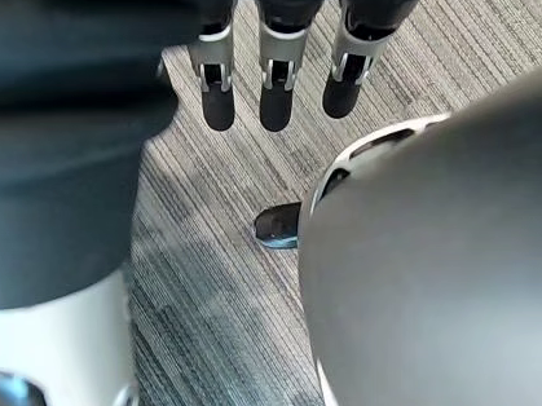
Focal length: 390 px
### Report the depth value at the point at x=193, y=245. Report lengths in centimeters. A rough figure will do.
58 centimeters

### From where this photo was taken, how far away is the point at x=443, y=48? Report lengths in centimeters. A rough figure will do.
61 centimeters

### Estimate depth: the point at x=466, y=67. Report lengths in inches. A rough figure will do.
24 inches

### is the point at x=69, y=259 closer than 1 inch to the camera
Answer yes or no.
no

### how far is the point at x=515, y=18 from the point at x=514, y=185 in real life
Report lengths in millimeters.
652 millimeters

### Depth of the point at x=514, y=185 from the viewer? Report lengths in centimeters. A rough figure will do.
11 centimeters

